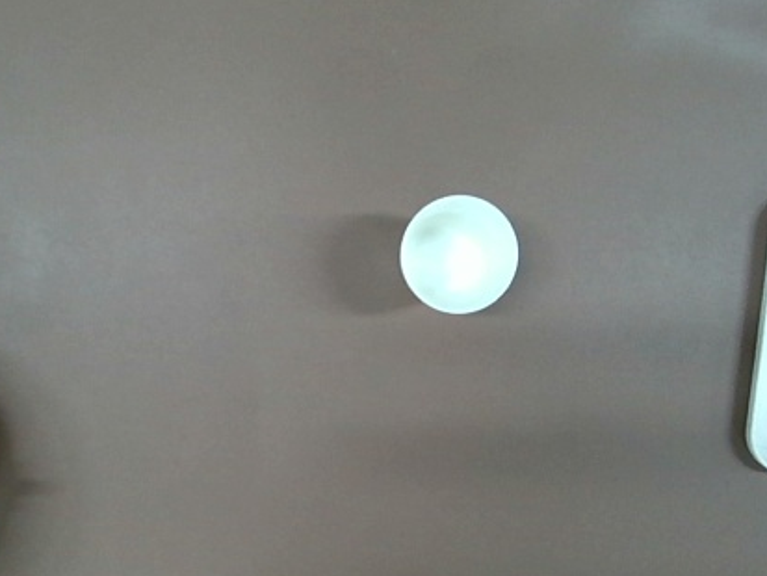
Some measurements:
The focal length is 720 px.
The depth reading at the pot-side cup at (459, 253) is 19 in.
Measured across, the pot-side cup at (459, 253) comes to 3 in.
